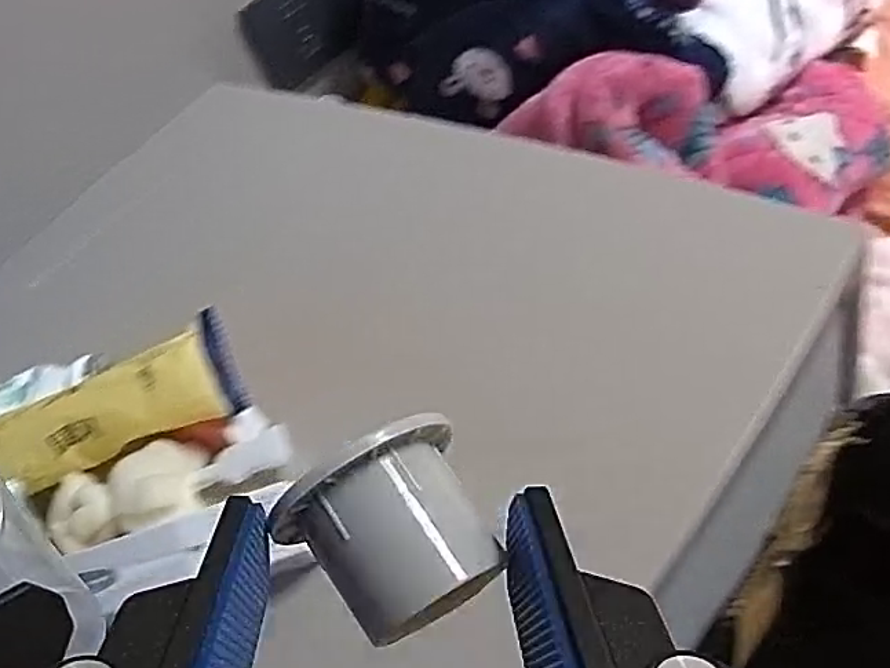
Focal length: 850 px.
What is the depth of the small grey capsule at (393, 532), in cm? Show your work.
True size ≈ 2.5 cm
Endpoints: (342, 452), (446, 614)
Apparent size = sqrt((446 - 342)^2 + (614 - 452)^2) = 193 px
Distance from the camera = focal length * true size / apparent size = 850 * 2.5 / 193 = 11.0 cm
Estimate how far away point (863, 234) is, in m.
0.307
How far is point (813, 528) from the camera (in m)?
0.371
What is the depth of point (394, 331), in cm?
37.1
